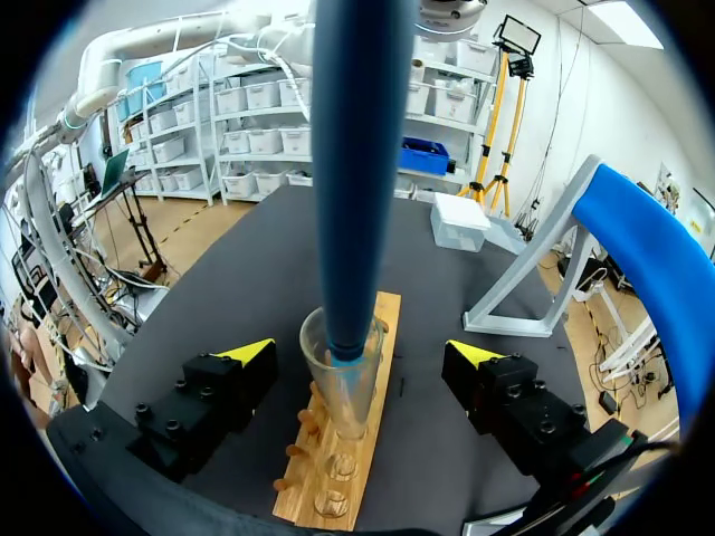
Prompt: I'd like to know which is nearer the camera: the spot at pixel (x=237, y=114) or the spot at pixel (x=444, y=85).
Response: the spot at pixel (x=444, y=85)

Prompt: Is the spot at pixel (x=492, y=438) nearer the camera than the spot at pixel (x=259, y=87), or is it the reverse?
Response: the spot at pixel (x=492, y=438)

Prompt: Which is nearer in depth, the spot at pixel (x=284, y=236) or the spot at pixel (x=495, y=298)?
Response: the spot at pixel (x=495, y=298)

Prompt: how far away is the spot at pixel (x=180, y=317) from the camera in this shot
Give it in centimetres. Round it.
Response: 27 cm

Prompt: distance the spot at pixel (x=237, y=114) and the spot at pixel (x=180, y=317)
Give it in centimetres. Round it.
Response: 202 cm

